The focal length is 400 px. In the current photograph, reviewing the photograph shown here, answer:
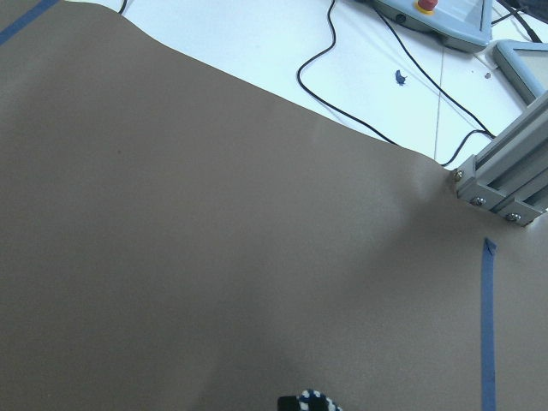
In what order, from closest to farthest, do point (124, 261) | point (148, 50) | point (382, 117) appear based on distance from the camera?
point (124, 261) < point (148, 50) < point (382, 117)

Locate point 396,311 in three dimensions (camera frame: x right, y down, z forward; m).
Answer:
(0.080, 0.068, 0.260)

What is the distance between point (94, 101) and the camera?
11.12 inches

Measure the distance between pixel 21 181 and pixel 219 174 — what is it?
0.120 m

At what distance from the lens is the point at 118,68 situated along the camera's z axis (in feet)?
0.999

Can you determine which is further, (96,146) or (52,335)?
(96,146)

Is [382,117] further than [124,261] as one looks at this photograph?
Yes

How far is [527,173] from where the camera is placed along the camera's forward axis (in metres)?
0.292

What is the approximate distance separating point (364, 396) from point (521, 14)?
3.069ft

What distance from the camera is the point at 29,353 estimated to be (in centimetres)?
19.3

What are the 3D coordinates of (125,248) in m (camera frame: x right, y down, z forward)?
(-0.087, 0.024, 0.233)

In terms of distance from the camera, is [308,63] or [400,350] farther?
[308,63]

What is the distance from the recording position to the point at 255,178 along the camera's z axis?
285 mm

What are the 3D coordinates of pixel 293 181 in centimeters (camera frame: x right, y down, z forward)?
(1.4, -1.9, 29.3)

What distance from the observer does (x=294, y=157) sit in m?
0.306

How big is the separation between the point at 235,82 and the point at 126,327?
0.694 feet

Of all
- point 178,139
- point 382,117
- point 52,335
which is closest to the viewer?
point 52,335

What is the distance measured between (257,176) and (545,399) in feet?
0.788

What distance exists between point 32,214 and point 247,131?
0.509 ft

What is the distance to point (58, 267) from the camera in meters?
0.218

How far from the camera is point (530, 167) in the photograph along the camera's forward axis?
0.289m

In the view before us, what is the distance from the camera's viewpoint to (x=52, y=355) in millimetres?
195

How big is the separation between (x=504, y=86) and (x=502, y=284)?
503 millimetres
